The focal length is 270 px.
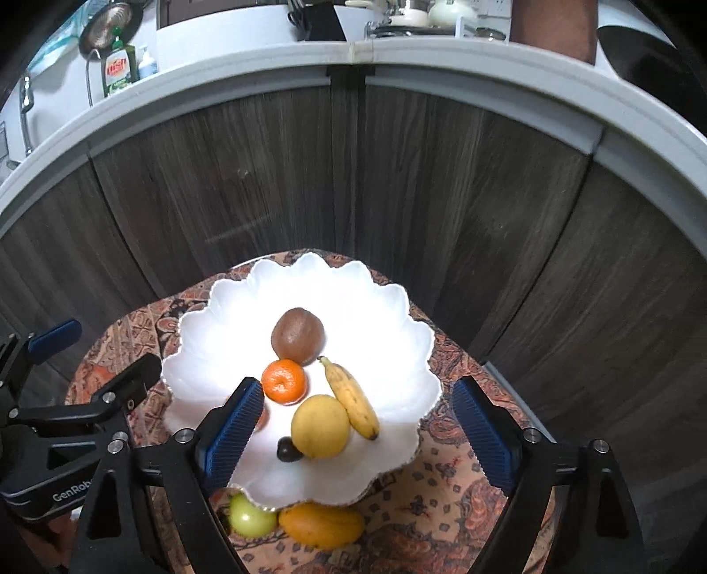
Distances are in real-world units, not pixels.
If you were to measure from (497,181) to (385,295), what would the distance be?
0.179m

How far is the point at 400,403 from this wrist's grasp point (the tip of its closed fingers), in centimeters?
14.5

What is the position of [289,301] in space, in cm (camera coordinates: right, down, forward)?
(-8.6, -0.2, 34.0)

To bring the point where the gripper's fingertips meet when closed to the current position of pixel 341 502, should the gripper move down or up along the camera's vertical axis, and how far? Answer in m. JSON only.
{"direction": "down", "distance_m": 0.110}

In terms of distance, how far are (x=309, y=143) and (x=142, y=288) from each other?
40.6cm

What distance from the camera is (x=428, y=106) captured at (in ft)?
0.846

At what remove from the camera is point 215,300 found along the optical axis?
0.301 metres

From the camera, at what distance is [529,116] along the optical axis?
0.164m

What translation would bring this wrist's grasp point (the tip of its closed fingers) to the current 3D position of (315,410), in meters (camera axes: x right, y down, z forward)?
(-0.036, 0.055, 0.092)

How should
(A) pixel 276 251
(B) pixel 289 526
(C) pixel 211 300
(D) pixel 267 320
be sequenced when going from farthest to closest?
1. (A) pixel 276 251
2. (D) pixel 267 320
3. (C) pixel 211 300
4. (B) pixel 289 526

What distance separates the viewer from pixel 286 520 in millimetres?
176

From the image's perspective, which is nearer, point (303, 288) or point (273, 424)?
point (273, 424)

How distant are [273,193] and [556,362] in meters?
0.494

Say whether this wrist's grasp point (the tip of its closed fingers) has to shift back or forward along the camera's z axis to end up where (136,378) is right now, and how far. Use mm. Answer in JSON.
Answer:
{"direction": "back", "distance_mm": 28}

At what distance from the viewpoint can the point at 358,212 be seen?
21.18 inches

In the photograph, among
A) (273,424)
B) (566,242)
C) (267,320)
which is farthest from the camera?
(267,320)

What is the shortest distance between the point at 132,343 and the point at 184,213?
22.5 cm

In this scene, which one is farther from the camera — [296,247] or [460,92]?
[296,247]

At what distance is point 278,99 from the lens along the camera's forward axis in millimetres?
320

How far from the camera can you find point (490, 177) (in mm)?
240

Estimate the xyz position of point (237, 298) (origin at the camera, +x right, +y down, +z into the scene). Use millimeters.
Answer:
(-149, -6, 317)

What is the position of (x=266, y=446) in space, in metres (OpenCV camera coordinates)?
(-0.092, 0.147, 0.242)

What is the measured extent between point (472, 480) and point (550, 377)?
0.155 meters

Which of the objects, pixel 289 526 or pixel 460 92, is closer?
pixel 289 526

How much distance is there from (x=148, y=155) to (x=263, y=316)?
30.5cm

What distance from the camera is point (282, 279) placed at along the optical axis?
1.106ft

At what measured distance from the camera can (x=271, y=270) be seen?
1.091 ft
